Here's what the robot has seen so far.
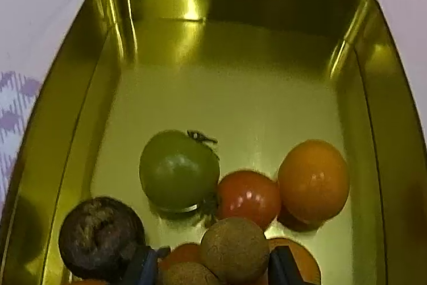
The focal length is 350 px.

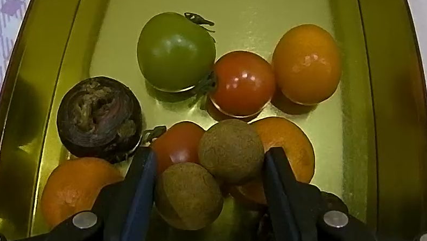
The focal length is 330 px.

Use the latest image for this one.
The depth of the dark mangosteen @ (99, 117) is 13.6 cm.
